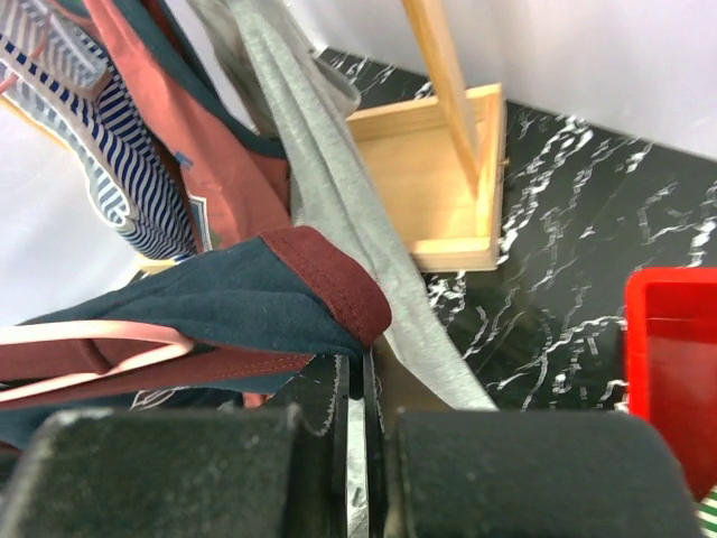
Q: How far off is the maroon shirt at 230,174 from whoever took this picture?
A: 39 centimeters
Q: what depth is the spot at 527,37 at
A: 48 centimeters
Q: which is deeper the spot at 652,247 or the spot at 453,181
A: the spot at 453,181
Q: depth of the spot at 429,158
A: 61 centimeters
Q: Can you measure the maroon shirt at 230,174 to the spot at 527,37?
A: 36 centimeters
Q: What's the z-distance of the spot at 481,452 from the camera?
A: 3 centimeters
Q: How far away from the viewer does the spot at 583,300 sit?
A: 45 centimeters
